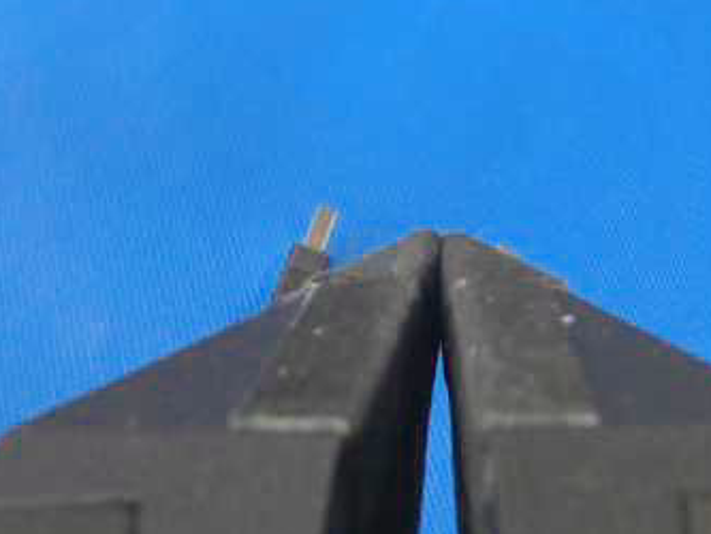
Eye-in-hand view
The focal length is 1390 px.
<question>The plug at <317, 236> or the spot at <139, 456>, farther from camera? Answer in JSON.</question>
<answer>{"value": "plug at <317, 236>"}</answer>
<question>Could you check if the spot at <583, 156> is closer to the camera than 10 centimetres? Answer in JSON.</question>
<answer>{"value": false}</answer>
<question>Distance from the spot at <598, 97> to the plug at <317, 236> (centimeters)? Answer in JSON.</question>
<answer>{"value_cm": 8.2}</answer>
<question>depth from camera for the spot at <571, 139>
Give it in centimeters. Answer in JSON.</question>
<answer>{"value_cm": 31.1}</answer>
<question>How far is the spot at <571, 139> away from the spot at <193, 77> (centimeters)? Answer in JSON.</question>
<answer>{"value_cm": 8.5}</answer>
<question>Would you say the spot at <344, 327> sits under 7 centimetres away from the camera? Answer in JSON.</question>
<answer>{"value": false}</answer>
